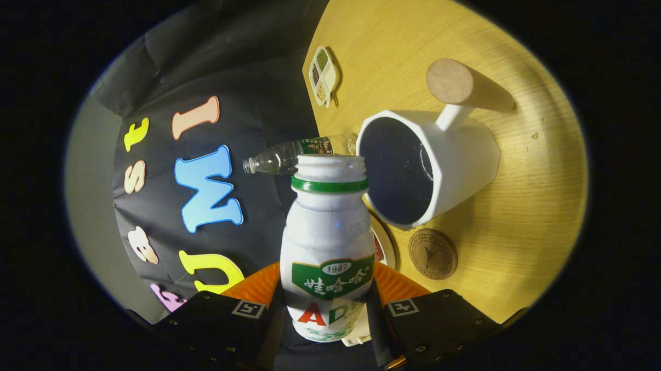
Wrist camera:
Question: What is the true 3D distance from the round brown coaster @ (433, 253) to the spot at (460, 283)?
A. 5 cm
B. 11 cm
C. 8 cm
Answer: C

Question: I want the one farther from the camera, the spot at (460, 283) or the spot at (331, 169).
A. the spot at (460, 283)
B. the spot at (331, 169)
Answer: A

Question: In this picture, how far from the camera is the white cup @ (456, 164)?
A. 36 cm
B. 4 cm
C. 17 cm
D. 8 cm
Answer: D

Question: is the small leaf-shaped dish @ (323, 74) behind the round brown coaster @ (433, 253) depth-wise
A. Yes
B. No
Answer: A

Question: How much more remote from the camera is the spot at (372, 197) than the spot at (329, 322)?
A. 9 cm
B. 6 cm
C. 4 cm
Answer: B

